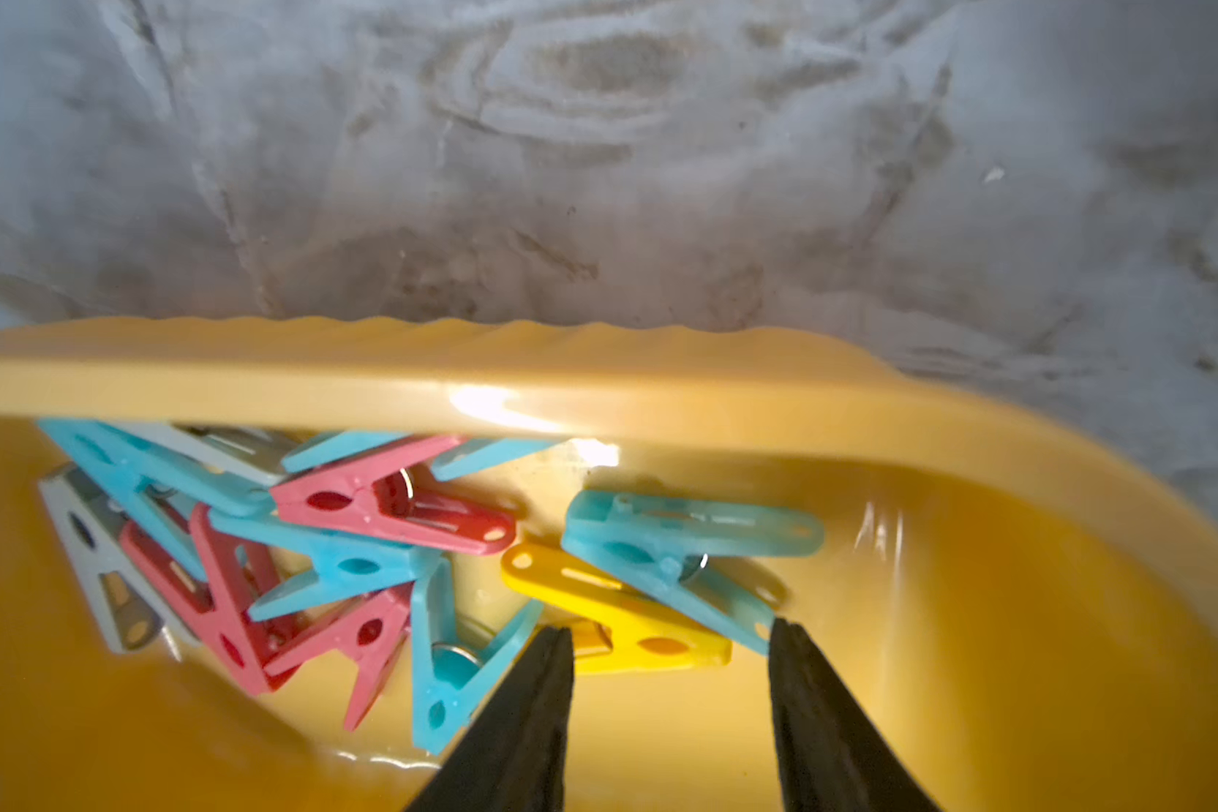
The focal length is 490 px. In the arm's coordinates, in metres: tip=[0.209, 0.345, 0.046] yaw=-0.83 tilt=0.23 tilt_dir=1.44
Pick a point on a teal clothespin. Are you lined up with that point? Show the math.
Teal clothespin: pixel (688, 535)
Spot straight below the gripper: (688, 585)
Error right in the picture ≈ 0.000 m
Error up in the picture ≈ 0.013 m
Picture right, in the arm's axes = (cos(yaw), sin(yaw)) = (cos(-0.83), sin(-0.83)) = (0.675, -0.738)
Picture up, in the arm's axes = (-sin(yaw), cos(yaw)) = (0.738, 0.675)
Move = error right × picture right + error up × picture up = 0.000 × (0.675, -0.738) + 0.013 × (0.738, 0.675) = (0.010, 0.009) m
Target = tip + move = (0.209, 0.345) + (0.010, 0.009) = (0.219, 0.354) m
Distance to move = √(0.010² + 0.009²) = 0.013 m
Lined up (within 0.02 m)? 0.013 < 0.02, so yes
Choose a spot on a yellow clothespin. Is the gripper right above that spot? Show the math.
Yellow clothespin: pixel (634, 624)
Spot straight below the gripper: (688, 585)
Error right in the picture ≈ -0.014 m
Error up in the picture ≈ -0.012 m
Picture right, in the arm's axes = (cos(yaw), sin(yaw)) = (cos(-0.83), sin(-0.83)) = (0.675, -0.738)
Picture up, in the arm's axes = (-sin(yaw), cos(yaw)) = (0.738, 0.675)
Move = error right × picture right + error up × picture up = -0.014 × (0.675, -0.738) + (-0.012) × (0.738, 0.675) = (-0.018, 0.002) m
Target = tip + move = (0.209, 0.345) + (-0.018, 0.002) = (0.191, 0.347) m
Distance to move = √((-0.018)² + 0.002²) = 0.018 m
Lined up (within 0.02 m)? 0.018 < 0.02, so yes
